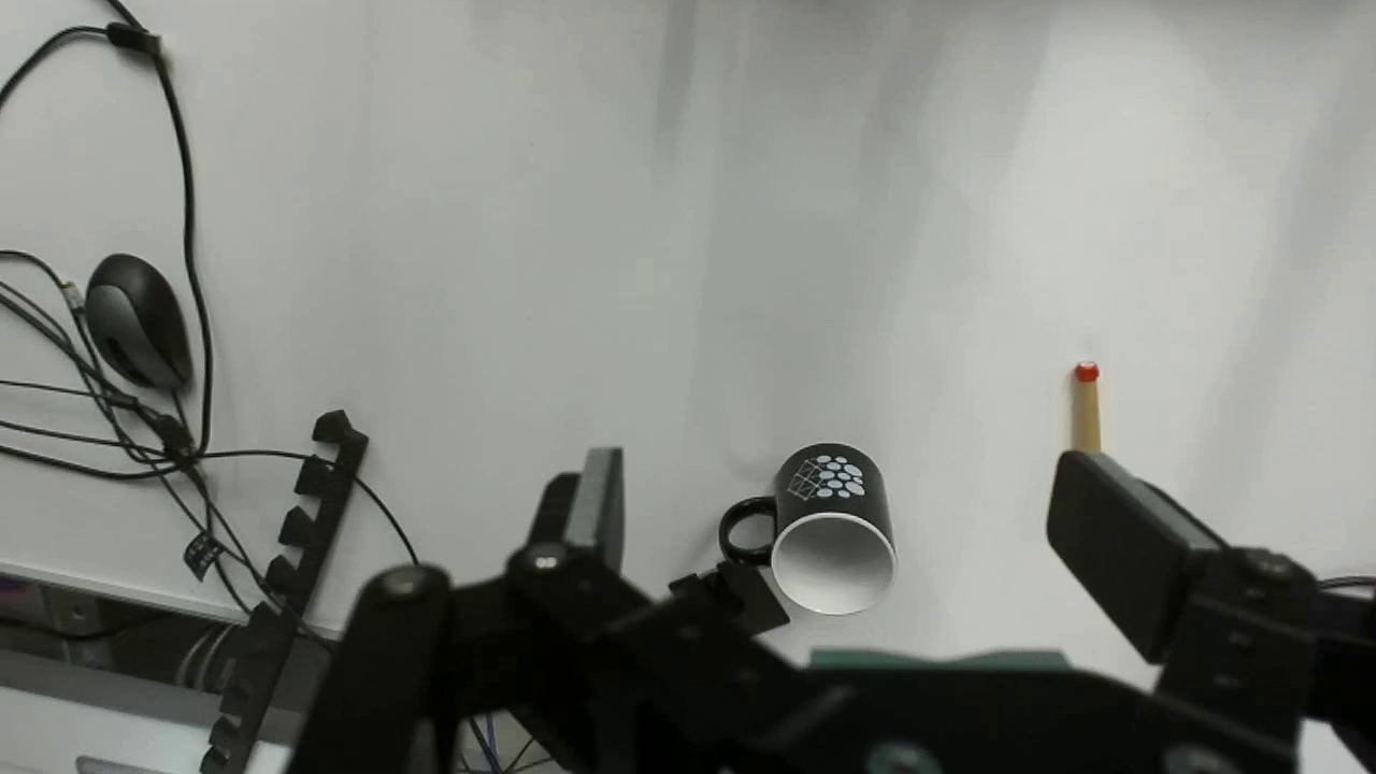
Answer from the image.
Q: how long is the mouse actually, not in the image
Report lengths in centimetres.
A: Approx. 11.3 cm
